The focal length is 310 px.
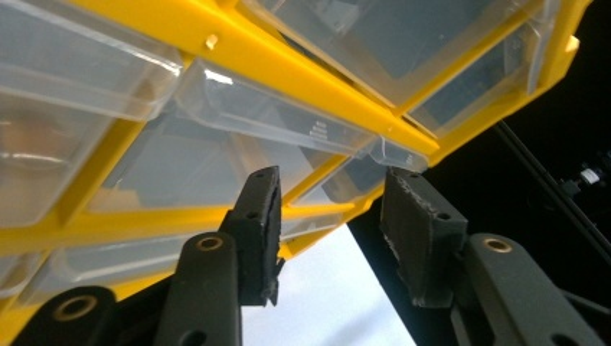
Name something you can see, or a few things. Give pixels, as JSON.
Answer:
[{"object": "clear drawer lip", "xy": [274, 118]}]

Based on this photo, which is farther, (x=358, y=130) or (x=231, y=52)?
(x=358, y=130)

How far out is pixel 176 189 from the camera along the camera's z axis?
135 millimetres

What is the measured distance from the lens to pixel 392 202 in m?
0.100

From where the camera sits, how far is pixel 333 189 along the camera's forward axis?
0.240m

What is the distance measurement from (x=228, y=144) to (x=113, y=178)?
0.043m

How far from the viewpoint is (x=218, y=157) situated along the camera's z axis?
0.133 m

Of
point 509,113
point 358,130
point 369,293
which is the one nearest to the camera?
point 358,130

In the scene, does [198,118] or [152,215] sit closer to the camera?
[198,118]

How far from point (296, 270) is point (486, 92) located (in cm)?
26.9

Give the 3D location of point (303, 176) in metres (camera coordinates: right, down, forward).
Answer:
(-0.001, 0.002, 0.187)

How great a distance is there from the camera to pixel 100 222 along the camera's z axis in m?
0.120

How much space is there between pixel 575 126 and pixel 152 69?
1.435 m

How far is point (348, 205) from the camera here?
0.289 metres

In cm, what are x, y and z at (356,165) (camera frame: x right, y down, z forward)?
(3.7, -0.6, 22.5)

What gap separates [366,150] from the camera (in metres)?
0.179

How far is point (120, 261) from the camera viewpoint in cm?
14.0

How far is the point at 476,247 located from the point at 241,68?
0.238ft
